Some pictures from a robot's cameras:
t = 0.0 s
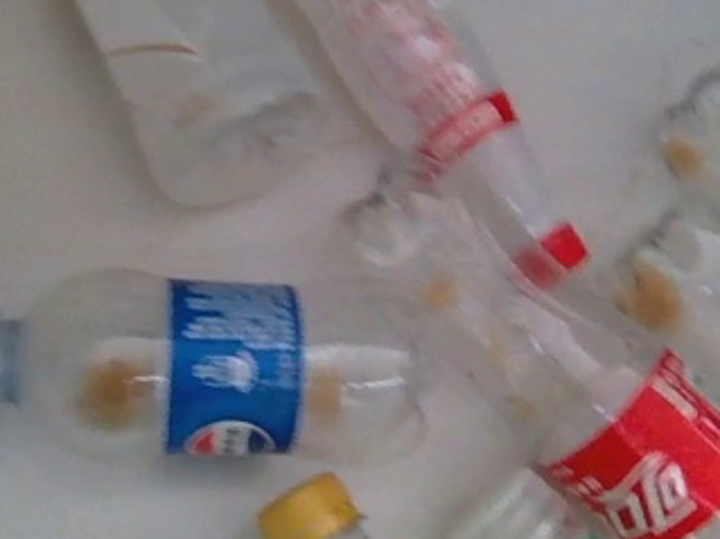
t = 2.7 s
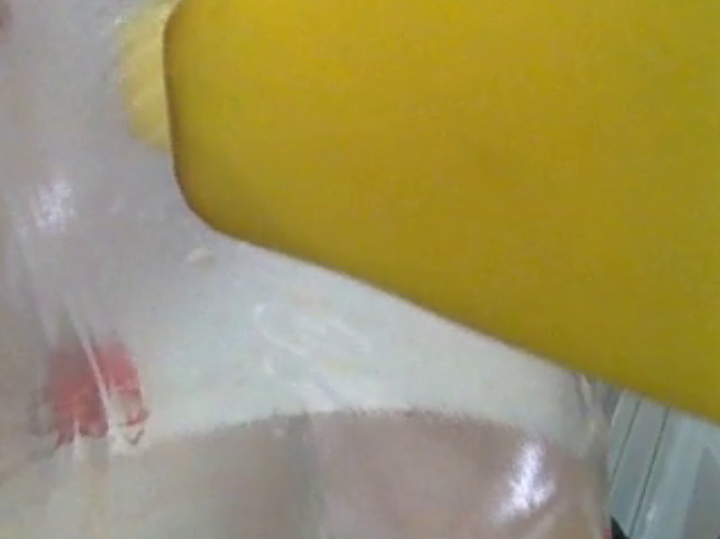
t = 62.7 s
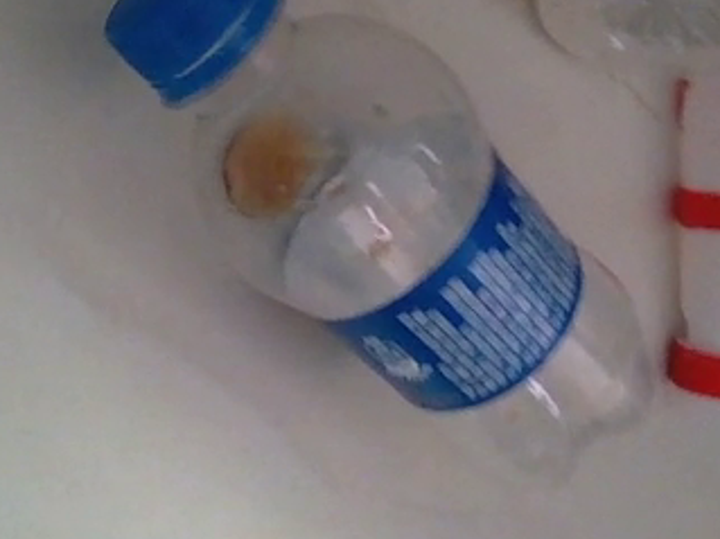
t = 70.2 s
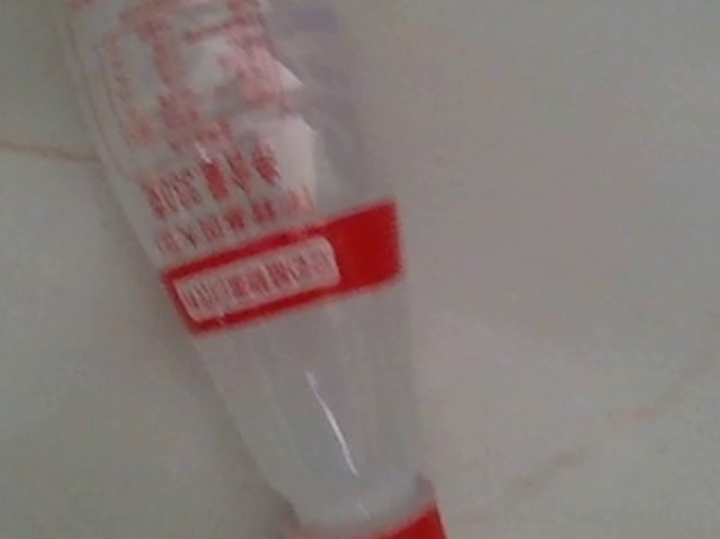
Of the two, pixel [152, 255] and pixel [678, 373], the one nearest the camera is pixel [152, 255].
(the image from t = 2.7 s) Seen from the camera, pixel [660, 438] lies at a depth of 23.6 in.
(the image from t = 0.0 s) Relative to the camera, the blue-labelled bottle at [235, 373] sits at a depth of 10.4 in.
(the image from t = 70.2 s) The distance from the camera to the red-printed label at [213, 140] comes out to 5.7 in.
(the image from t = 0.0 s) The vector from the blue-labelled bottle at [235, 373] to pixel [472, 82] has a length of 6.1 in.
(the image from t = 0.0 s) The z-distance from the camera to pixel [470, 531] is 11.6 in.
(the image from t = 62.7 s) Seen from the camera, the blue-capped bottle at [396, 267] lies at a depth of 7.0 in.
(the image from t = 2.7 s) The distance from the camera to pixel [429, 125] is 1.8 in.
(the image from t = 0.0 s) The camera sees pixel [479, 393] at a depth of 13.1 in.
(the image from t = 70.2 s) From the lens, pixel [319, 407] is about 6.2 in away.
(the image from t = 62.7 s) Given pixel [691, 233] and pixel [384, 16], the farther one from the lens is pixel [691, 233].
